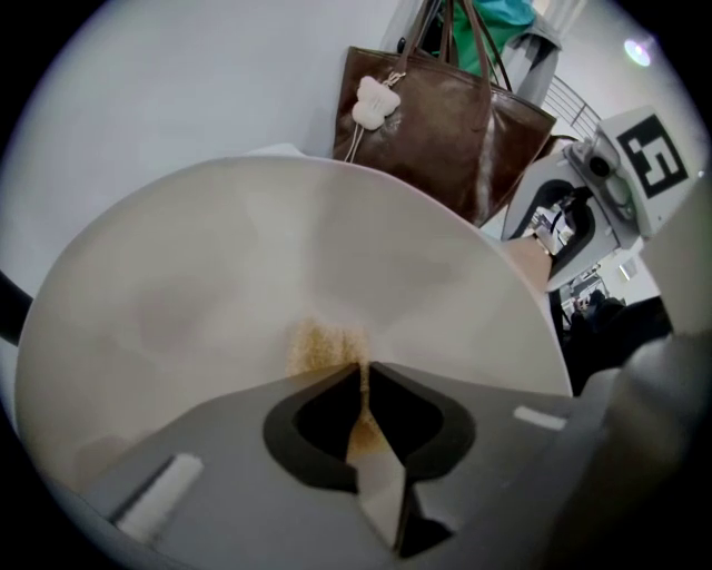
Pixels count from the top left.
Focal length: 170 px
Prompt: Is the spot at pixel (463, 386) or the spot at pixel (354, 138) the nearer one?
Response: the spot at pixel (463, 386)

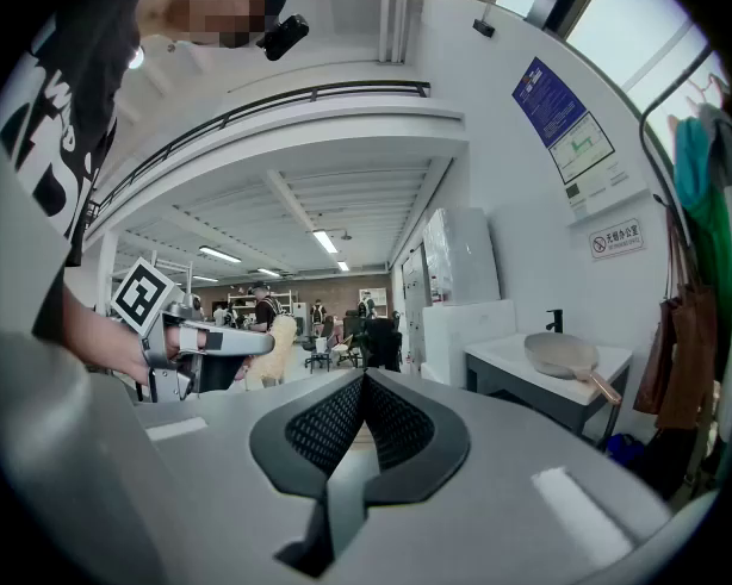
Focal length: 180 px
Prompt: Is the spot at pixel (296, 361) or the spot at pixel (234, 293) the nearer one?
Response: the spot at pixel (296, 361)

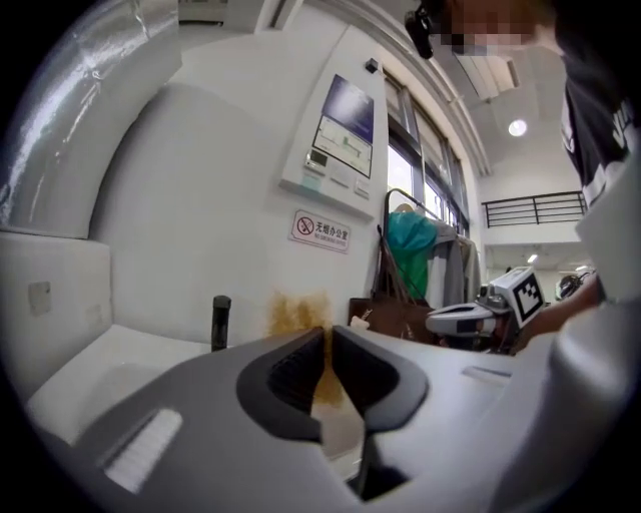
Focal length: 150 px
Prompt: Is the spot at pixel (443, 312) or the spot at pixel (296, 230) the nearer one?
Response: the spot at pixel (443, 312)

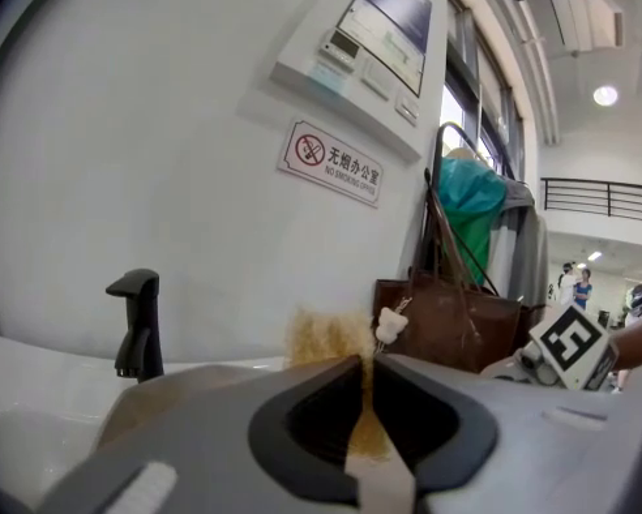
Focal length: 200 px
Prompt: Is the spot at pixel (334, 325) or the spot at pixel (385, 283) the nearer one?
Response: the spot at pixel (334, 325)

